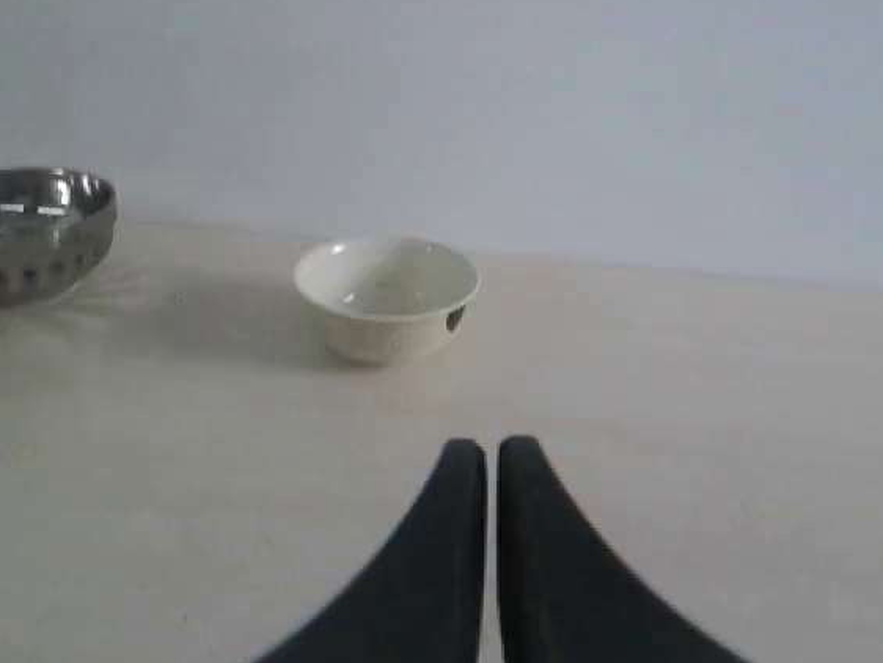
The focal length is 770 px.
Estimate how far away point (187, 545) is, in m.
0.37
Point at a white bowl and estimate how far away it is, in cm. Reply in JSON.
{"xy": [387, 297], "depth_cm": 58.3}
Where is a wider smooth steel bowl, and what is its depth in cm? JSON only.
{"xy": [55, 211], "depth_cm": 61.2}
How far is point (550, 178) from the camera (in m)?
0.67
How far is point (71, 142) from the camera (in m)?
0.67
